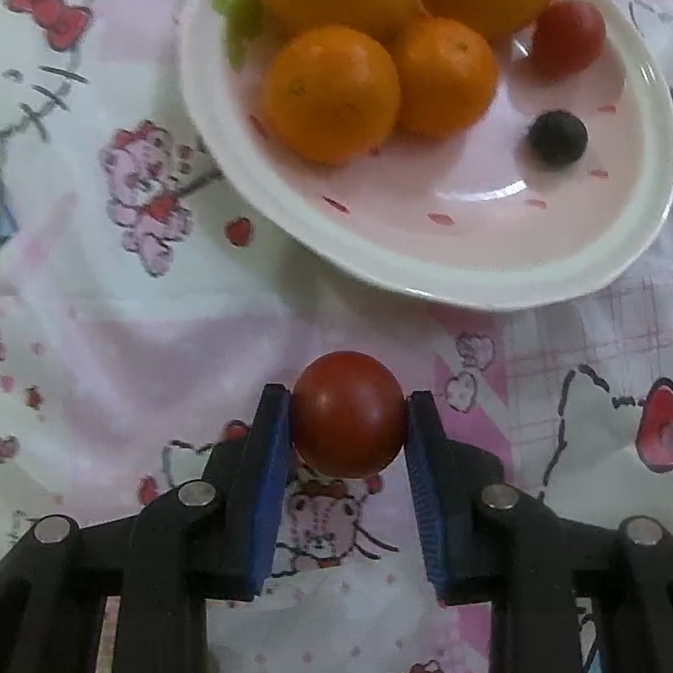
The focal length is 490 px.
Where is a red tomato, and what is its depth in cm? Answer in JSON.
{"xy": [347, 412], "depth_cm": 11.1}
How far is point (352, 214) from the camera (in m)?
0.153
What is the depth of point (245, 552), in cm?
6.8
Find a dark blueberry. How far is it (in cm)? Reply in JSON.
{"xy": [557, 136], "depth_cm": 16.7}
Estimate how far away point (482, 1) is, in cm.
16.0
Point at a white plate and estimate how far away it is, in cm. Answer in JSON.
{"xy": [595, 269], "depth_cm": 14.2}
